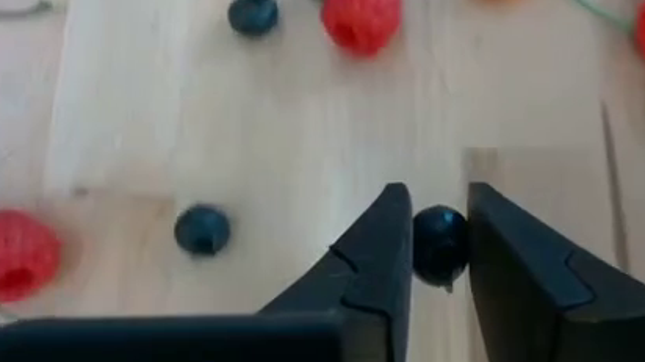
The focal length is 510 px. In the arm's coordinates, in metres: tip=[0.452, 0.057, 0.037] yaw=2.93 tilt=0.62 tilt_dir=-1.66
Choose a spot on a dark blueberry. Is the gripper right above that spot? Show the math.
Dark blueberry: at (442, 243)
Where the gripper would land: (448, 214)
Offset right in the image ≈ -0.002 m
Offset up in the image ≈ -0.006 m
Image right, in the arm's axes = (cos(yaw), sin(yaw)) = (cos(2.93), sin(2.93)) = (-0.978, 0.210)
Image up, in the arm's axes = (-sin(yaw), cos(yaw)) = (-0.210, -0.978)
Move = offset right × image right + offset up × image up = -0.002 × (-0.978, 0.210) + (-0.006) × (-0.210, -0.978) = (0.003, 0.005) m
New position = tip + move = (0.452, 0.057) + (0.003, 0.005) = (0.455, 0.062) m
Length of the move = √(0.003² + 0.005²) = 0.006 m
Lined up (within 0.02 m)? 0.006 < 0.02, so yes
